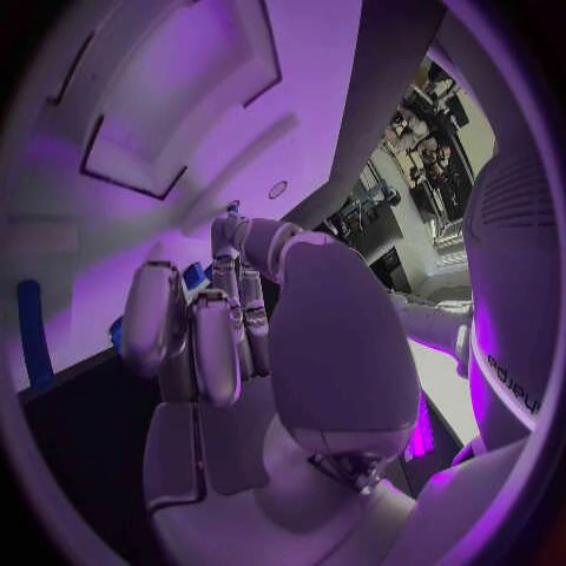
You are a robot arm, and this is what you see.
Give the depth of pixel (171, 245) relative to the camera. Tell me briefly.
Answer: Approximately 4.4 inches.
Determine whether pixel (318, 158) is positioned farther from the camera than pixel (336, 166). True or false?
Answer: false
Looking at this photo, is pixel (275, 160) or pixel (295, 118) farther from where the picture was taken? Tell me briefly.
Answer: Pixel (275, 160) is farther.
